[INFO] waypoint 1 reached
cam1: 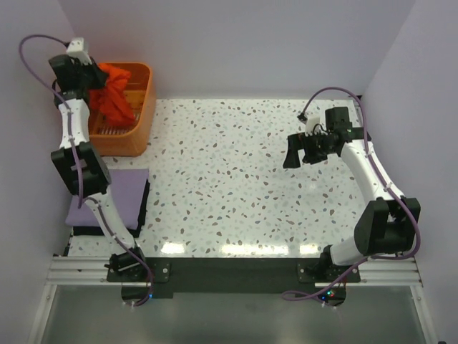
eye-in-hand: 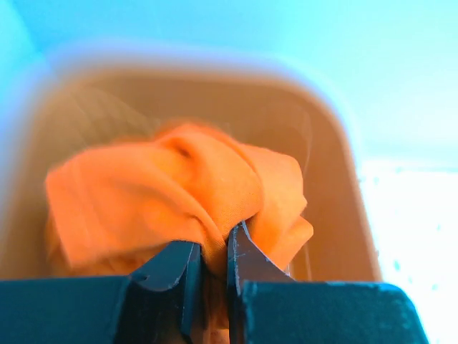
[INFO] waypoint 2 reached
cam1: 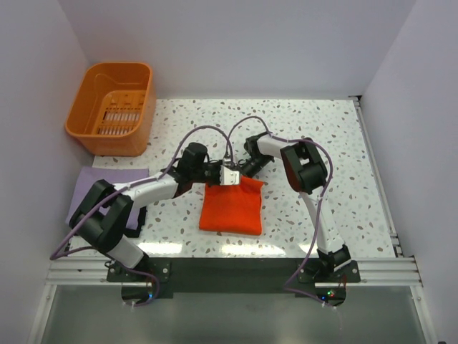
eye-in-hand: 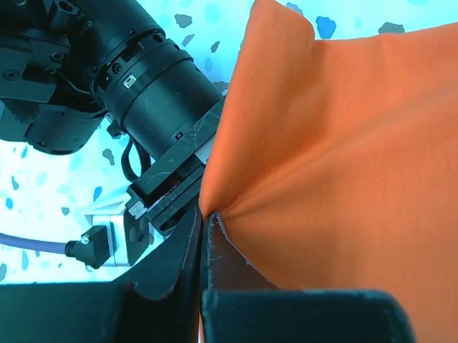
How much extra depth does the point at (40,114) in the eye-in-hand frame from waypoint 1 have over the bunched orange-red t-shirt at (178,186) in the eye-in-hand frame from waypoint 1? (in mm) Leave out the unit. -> 115
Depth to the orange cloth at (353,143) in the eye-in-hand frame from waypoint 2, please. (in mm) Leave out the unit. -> 183
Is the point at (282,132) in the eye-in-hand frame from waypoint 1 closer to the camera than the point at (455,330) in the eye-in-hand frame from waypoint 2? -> Nope
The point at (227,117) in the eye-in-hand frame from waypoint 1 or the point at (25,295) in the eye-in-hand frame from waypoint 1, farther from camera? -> point at (227,117) in the eye-in-hand frame from waypoint 1
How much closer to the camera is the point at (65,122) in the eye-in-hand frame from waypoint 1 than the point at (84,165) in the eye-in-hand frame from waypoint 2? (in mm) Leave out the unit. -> 55
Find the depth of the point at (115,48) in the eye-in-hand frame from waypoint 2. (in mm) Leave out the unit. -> 170
